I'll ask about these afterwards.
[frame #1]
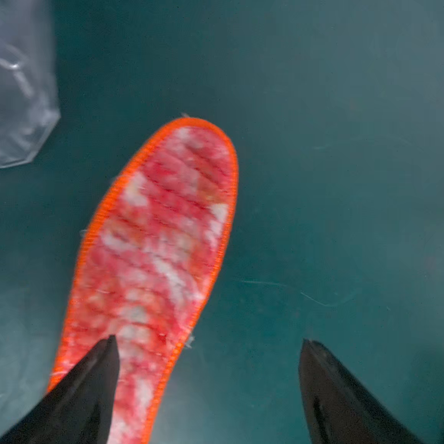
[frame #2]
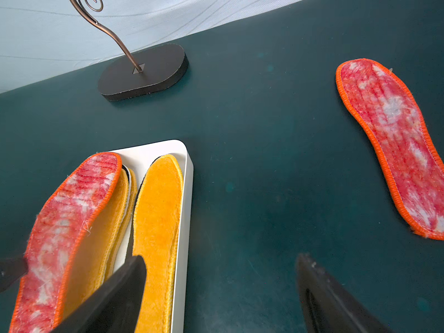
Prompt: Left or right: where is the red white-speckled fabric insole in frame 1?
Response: Left.

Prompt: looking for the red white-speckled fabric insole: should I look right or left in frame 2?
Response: Right.

